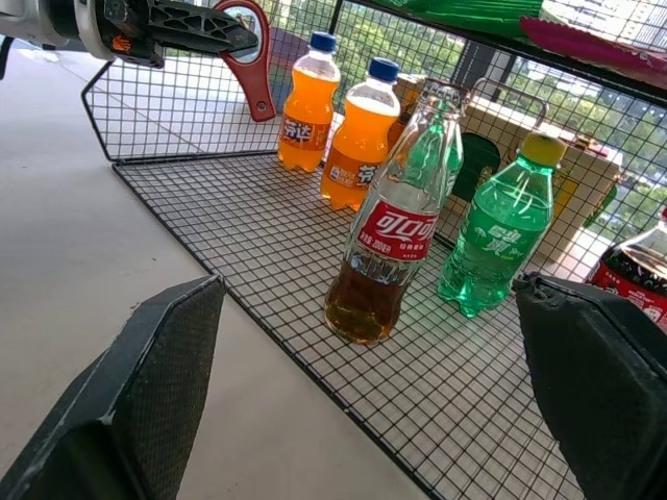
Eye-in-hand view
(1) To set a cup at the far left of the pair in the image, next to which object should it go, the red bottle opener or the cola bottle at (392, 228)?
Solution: the red bottle opener
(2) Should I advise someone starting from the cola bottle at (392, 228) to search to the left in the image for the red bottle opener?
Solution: yes
